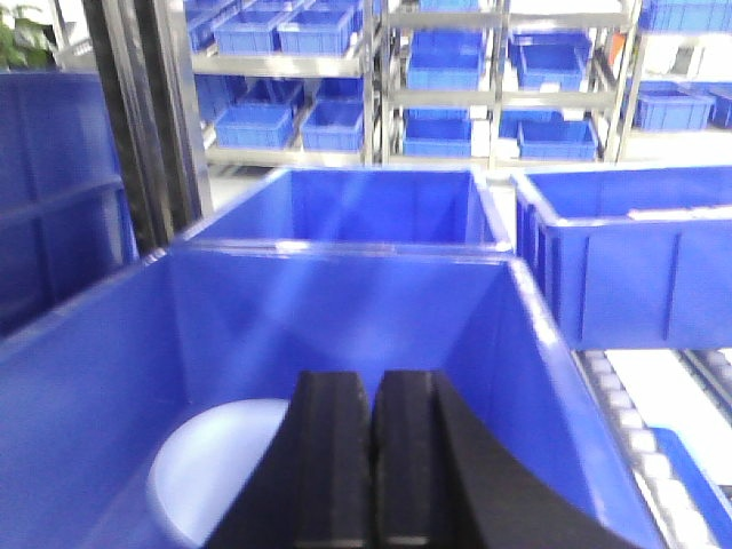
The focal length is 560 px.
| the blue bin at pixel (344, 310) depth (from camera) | 548 mm |
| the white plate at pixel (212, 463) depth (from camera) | 404 mm |
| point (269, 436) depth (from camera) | 438 mm |
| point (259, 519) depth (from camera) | 74 mm |
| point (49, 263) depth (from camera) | 736 mm |
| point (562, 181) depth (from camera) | 987 mm |
